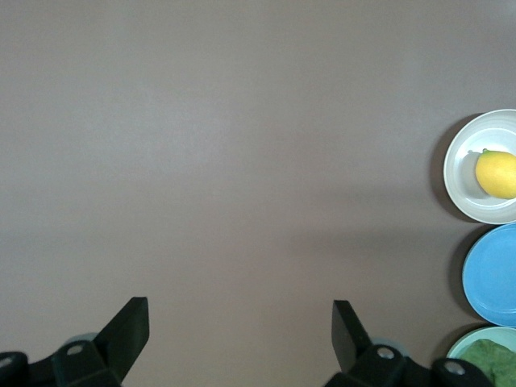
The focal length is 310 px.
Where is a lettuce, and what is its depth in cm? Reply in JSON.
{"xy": [492, 357], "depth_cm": 58.1}
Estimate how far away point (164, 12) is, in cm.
54.2
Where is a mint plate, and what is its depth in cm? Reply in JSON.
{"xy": [461, 344], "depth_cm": 58.3}
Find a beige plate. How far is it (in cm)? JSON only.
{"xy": [458, 173], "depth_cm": 55.1}
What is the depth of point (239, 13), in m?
0.539
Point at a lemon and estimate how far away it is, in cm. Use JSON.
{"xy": [497, 173], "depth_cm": 50.1}
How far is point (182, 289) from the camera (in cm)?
59.9
